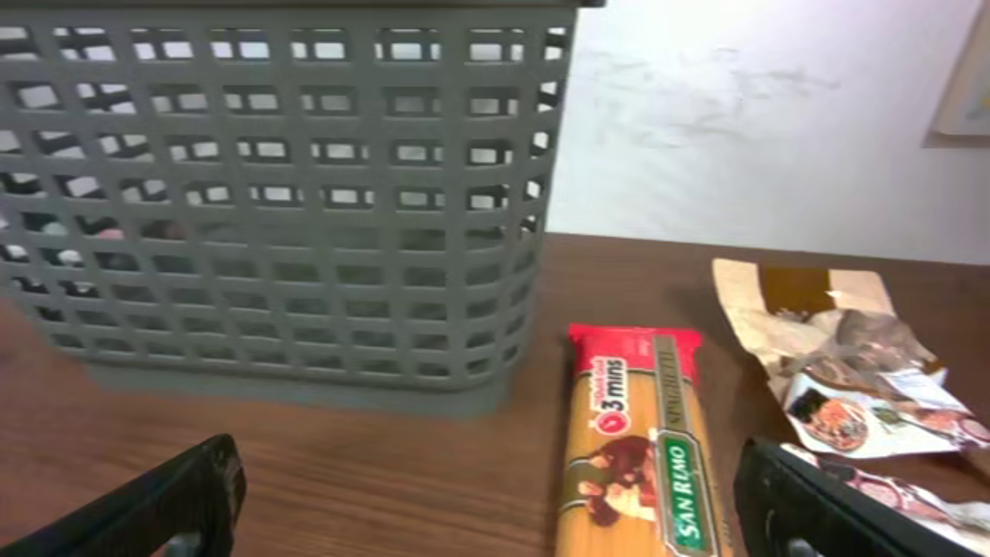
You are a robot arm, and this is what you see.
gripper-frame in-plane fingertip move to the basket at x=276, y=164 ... 10.4 cm left and 2.0 cm up
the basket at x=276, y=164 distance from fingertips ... 19.9 cm
